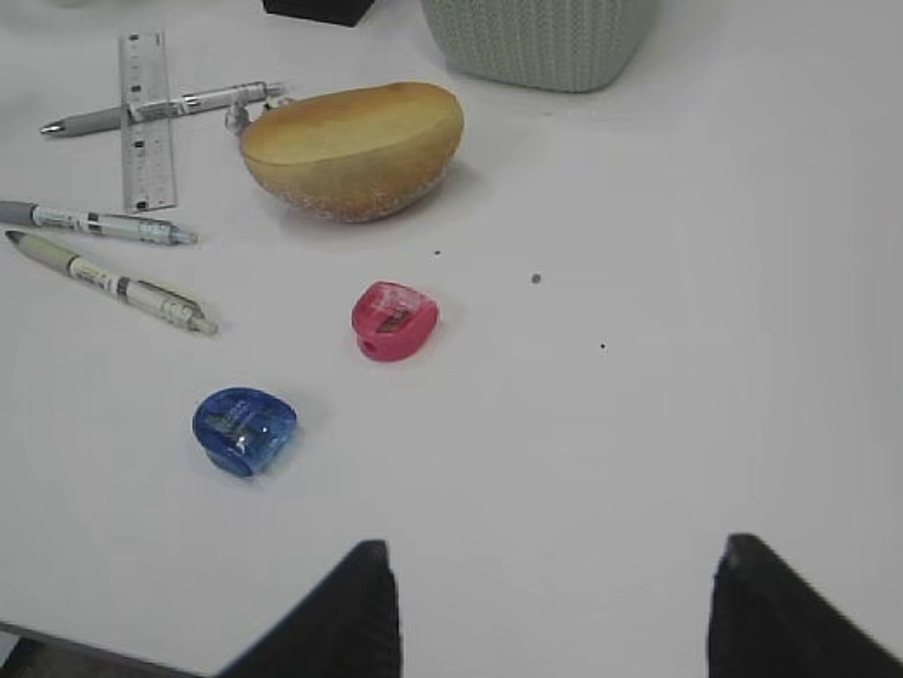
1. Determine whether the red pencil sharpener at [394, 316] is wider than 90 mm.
no
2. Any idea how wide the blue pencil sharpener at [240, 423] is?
~42 mm
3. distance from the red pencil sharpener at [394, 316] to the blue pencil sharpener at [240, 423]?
~88 mm
